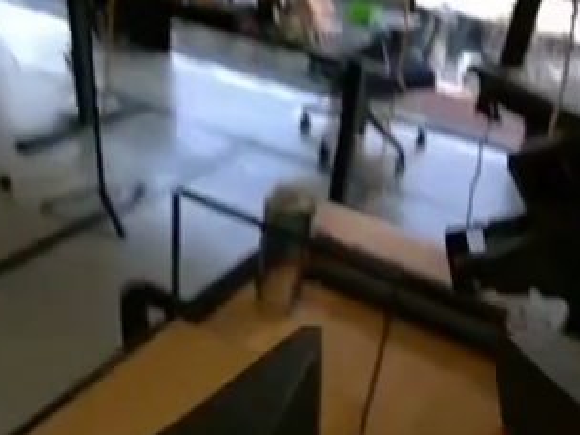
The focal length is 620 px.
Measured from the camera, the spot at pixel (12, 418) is 1.545 m away.
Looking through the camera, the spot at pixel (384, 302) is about 0.692 m away.
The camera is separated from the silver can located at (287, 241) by 0.625 m.
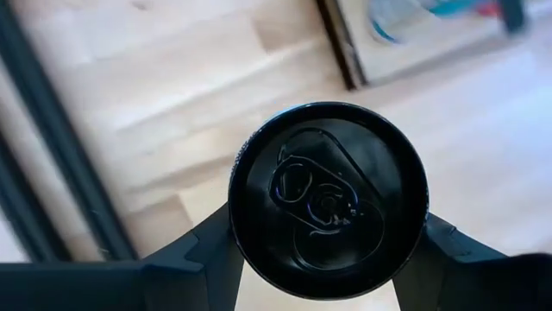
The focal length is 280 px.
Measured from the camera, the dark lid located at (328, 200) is 0.080 m away.
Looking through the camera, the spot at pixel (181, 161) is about 0.273 m away.
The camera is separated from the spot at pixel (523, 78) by 0.322 m.
